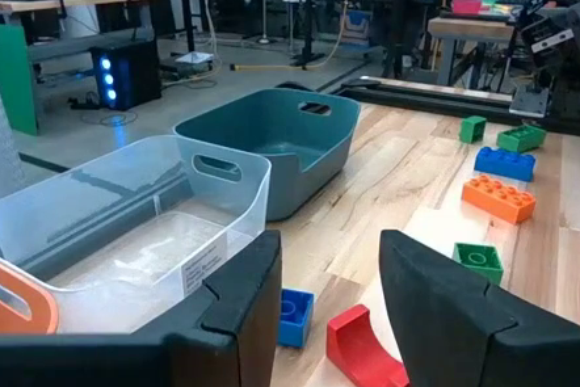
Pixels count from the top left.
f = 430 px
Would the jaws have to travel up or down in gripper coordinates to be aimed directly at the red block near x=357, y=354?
down
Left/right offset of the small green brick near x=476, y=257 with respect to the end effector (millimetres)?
right: 137 mm
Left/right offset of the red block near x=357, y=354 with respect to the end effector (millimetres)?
right: 31 mm
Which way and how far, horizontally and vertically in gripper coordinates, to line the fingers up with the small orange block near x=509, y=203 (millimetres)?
right: 196 mm, down: 103 mm
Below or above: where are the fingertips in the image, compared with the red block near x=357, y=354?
above
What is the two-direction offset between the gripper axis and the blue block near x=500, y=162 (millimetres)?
right: 227 mm, down: 91 mm
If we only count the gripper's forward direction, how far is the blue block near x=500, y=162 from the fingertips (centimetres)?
approximately 36.2 cm
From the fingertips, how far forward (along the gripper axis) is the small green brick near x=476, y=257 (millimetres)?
approximately 198 mm
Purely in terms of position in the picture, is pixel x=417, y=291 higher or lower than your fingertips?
lower
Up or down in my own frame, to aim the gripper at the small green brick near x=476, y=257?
down
